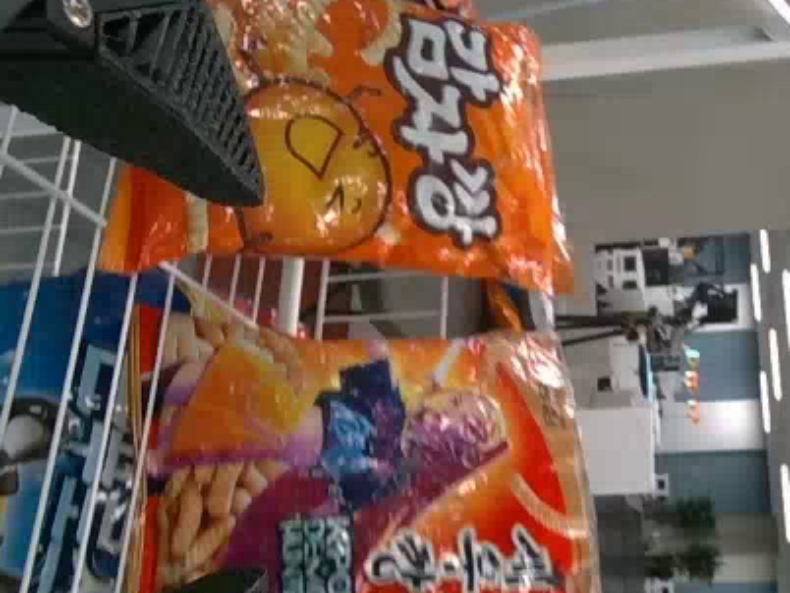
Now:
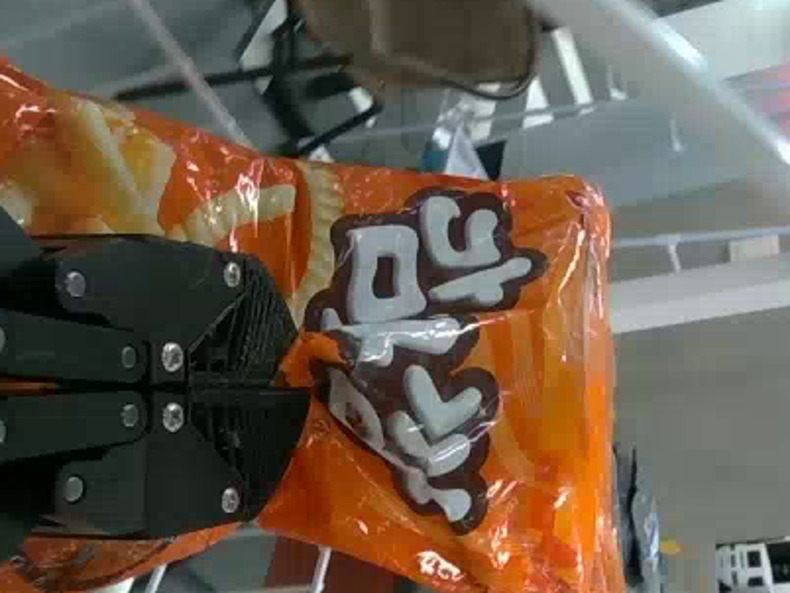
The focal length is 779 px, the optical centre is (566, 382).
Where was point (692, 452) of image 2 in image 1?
[594, 158]
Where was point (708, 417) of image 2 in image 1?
[612, 125]
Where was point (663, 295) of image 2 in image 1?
[654, 49]
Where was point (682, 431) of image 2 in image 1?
[587, 137]
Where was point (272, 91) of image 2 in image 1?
out of view
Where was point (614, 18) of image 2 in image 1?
out of view
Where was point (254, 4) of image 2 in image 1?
out of view
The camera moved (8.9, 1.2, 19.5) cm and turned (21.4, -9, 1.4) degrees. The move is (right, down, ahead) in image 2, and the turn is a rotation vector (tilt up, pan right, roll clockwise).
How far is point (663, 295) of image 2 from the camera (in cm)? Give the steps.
In image 1: (654, 49)
Lens distortion: small
Corrected for the turn = (654, 49) rotated by (-21.4, 9, -1.4) degrees = (766, 351)
Parallax in x = 766 − 663 = 103 px
Pixels from centre = 766 − 566 = 200 px
Depth = (focal length × move right − pixels from centre × move ahead) ÷ parallax = (779 × 8.9 − 200 × 19.5) ÷ 103 = (6933.1 − 3900) ÷ 103 = 3033.1 ÷ 103 = 29.4 cm
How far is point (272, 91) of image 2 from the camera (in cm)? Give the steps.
In image 1: out of view, so can't triangulate
Estimated depth ≈ 209.3 cm
